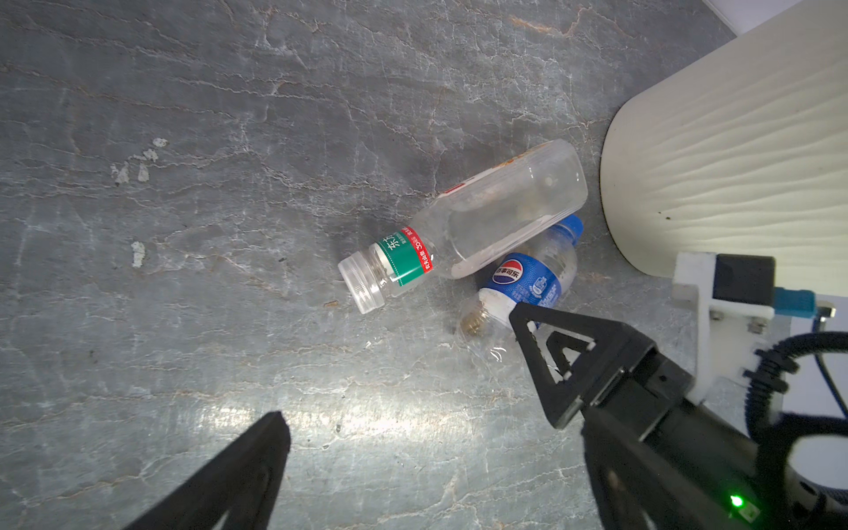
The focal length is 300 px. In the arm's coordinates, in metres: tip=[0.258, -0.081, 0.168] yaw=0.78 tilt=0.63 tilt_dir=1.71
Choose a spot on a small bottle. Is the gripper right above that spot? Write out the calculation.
Small bottle: pixel (513, 199)
Where the gripper would land: (346, 334)
Offset right in the picture: about 0.113 m
Offset up in the picture: about 0.097 m
Picture right, in the arm's axes = (cos(yaw), sin(yaw)) = (cos(0.78), sin(0.78)) = (0.711, 0.703)
Picture up, in the arm's axes = (-sin(yaw), cos(yaw)) = (-0.703, 0.711)
Move = offset right * picture right + offset up * picture up = 0.113 * (0.711, 0.703) + 0.097 * (-0.703, 0.711) = (0.012, 0.148) m
Target = tip + move = (0.258, -0.081) + (0.012, 0.148) = (0.270, 0.067) m
Distance to move = sqrt(0.012^2 + 0.148^2) = 0.148 m
Lined up (within 0.02 m)? 0.148 >= 0.02, so no
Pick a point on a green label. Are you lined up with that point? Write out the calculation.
Green label: pixel (402, 252)
Where the gripper would land: (346, 334)
Offset right in the picture: about 0.029 m
Offset up in the picture: about 0.060 m
Picture right, in the arm's axes = (cos(yaw), sin(yaw)) = (cos(0.78), sin(0.78)) = (0.711, 0.703)
Picture up, in the arm's axes = (-sin(yaw), cos(yaw)) = (-0.703, 0.711)
Move = offset right * picture right + offset up * picture up = 0.029 * (0.711, 0.703) + 0.060 * (-0.703, 0.711) = (-0.022, 0.063) m
Target = tip + move = (0.258, -0.081) + (-0.022, 0.063) = (0.236, -0.018) m
Distance to move = sqrt((-0.022)^2 + 0.063^2) = 0.067 m
Lined up (within 0.02 m)? 0.067 >= 0.02, so no
